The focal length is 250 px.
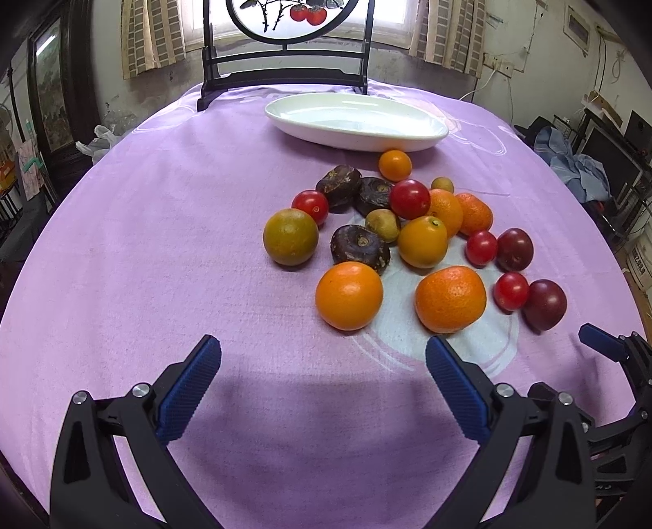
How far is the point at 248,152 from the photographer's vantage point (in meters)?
0.272

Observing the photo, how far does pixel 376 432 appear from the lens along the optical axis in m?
0.110

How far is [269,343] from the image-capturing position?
13.9 cm

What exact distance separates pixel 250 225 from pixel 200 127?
0.854 feet

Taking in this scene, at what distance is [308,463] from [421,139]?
0.289m

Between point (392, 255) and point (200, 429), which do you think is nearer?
point (200, 429)

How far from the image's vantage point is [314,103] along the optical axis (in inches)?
14.30

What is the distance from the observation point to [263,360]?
0.132 meters

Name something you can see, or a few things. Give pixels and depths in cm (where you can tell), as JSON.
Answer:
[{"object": "purple tablecloth", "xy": [162, 244], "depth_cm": 17.8}, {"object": "empty white oval plate", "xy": [428, 138], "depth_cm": 23.1}, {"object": "round painted screen", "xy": [285, 23]}, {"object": "dark cabinet", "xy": [52, 101]}]

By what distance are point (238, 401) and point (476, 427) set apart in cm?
11.5

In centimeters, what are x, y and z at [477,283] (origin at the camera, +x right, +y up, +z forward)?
(8.9, -1.1, 12.8)

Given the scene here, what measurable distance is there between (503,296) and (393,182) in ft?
0.517

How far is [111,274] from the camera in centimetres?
15.5

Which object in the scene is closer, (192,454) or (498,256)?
(192,454)

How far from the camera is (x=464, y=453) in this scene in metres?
0.098

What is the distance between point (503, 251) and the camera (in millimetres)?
177

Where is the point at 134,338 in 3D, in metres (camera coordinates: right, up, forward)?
(-0.129, -0.049, 0.128)

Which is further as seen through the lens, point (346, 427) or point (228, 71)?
point (228, 71)
